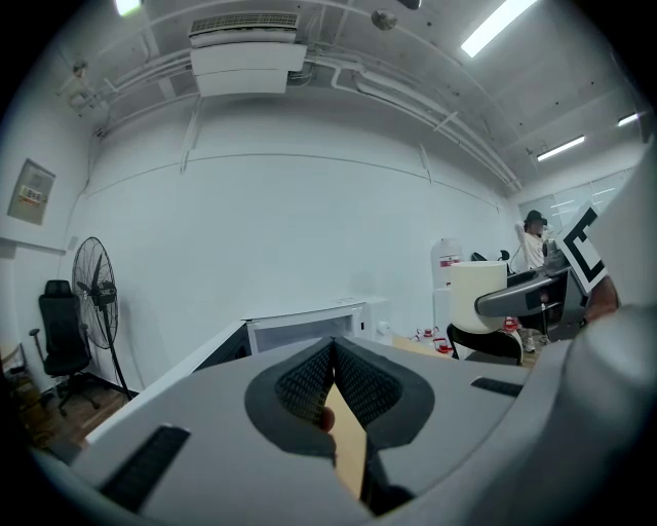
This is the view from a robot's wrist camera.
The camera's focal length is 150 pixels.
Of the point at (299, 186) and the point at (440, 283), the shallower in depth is the point at (299, 186).
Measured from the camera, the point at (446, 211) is 1.66 m away.
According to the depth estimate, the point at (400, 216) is 1.40 m from the camera.
